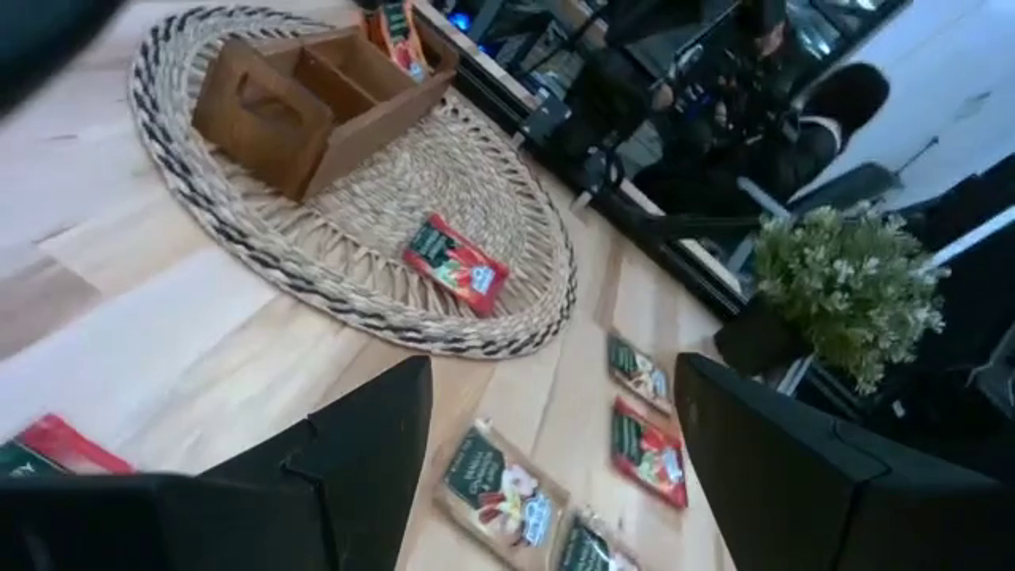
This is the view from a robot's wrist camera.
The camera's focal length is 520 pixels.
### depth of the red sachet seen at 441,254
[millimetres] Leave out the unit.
381

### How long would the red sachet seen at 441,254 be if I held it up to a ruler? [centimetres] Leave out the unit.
7.5

